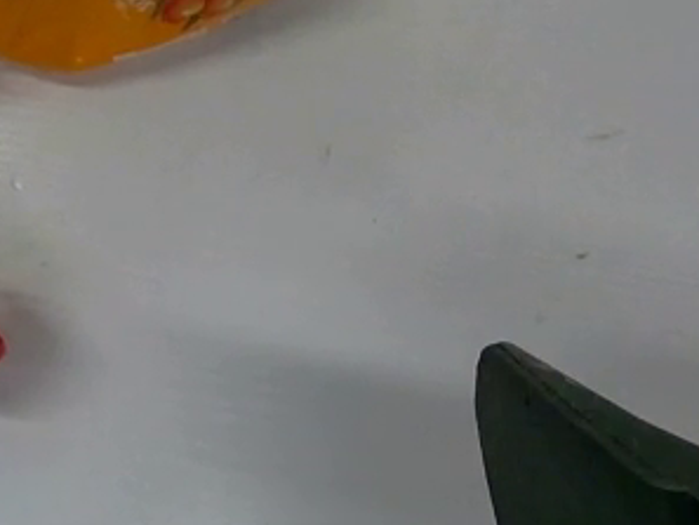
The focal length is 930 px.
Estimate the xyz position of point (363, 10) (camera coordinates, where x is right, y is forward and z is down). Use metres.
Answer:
(0.004, 0.272, -0.074)

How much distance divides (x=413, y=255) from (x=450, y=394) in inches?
1.71

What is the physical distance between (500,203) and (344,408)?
7.7 cm

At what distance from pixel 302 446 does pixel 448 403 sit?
0.150ft

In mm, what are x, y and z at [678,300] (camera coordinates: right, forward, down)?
(101, 298, 11)

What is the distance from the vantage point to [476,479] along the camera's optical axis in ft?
0.943

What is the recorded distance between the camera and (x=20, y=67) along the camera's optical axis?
251mm

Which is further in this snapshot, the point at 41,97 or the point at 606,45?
the point at 606,45

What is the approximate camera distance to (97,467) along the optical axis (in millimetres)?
263

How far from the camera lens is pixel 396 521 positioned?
28.3cm

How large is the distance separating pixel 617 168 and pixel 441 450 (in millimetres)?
101

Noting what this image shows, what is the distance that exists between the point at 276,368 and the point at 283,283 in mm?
25

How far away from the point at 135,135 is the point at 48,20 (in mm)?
50

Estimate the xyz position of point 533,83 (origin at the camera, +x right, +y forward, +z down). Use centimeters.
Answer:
(5.4, 28.4, -5.4)

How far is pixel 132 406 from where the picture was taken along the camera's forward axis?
26.4cm

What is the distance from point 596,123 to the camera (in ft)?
0.948

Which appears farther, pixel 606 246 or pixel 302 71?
pixel 606 246

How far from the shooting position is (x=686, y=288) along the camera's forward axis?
29.8 centimetres

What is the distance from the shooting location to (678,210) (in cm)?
29.6

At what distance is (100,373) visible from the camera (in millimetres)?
262

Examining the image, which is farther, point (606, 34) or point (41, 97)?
point (606, 34)
